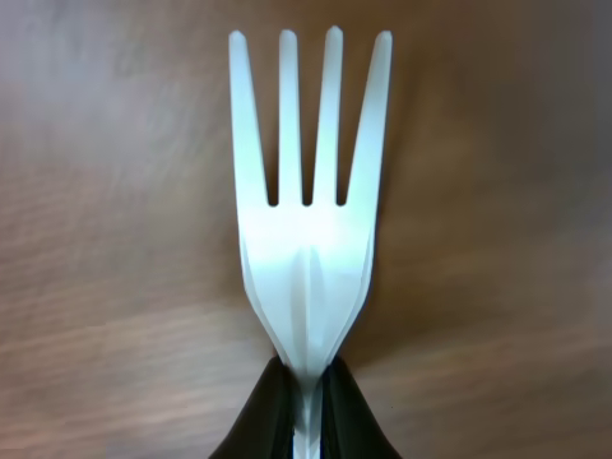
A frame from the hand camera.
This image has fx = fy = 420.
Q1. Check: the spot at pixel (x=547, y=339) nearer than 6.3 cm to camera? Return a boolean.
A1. false

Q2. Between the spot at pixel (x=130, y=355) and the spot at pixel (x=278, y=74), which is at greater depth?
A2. the spot at pixel (x=130, y=355)

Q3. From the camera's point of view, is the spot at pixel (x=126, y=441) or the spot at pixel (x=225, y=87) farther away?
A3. the spot at pixel (x=126, y=441)

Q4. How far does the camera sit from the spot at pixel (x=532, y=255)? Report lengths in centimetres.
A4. 8.8 cm

